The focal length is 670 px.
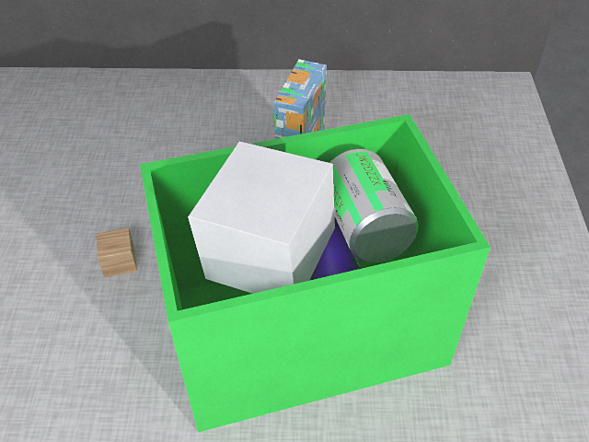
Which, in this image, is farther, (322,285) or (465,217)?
(465,217)

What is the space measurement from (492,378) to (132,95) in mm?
728

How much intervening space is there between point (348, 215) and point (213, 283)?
260 mm

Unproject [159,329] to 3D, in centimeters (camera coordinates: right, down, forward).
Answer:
(-16.5, 13.2, 81.7)

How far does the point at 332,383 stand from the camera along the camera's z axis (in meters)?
0.732

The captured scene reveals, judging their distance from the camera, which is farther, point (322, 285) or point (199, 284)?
point (199, 284)

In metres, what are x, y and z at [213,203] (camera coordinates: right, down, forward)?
(-0.074, -0.017, 0.617)

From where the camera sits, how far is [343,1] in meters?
1.066

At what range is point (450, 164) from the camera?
100.7 centimetres

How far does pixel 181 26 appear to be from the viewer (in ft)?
3.628

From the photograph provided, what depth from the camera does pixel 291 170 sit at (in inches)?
25.11

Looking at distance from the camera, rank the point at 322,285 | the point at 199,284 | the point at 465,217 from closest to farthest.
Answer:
1. the point at 322,285
2. the point at 465,217
3. the point at 199,284

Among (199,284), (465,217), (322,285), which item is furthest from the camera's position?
(199,284)

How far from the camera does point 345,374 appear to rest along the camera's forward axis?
72.5 cm

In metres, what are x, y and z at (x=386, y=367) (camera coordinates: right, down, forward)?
(0.102, 0.164, 0.740)

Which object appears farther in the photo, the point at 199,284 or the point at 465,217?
the point at 199,284

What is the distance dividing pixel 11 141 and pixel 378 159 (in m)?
0.625

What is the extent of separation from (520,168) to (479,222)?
13.5cm

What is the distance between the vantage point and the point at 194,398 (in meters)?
0.672

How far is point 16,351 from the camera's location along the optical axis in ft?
2.620

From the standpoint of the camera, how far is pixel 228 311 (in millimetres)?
578

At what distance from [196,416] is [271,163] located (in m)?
0.279

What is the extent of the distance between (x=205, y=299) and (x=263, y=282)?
0.728 ft
